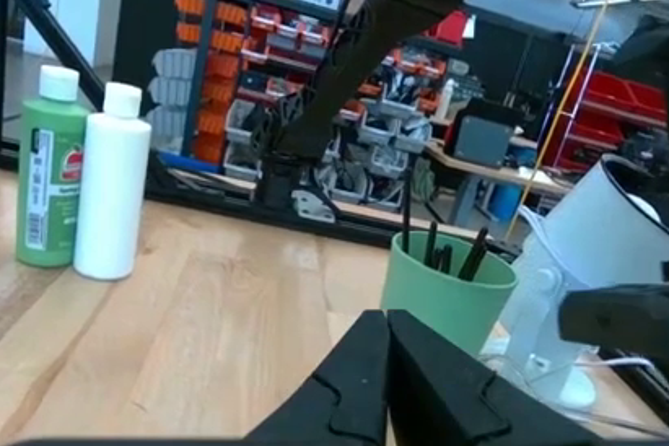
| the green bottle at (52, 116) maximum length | 16 cm |
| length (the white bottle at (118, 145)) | 16 cm |
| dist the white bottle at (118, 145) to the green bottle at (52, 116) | 5 cm |
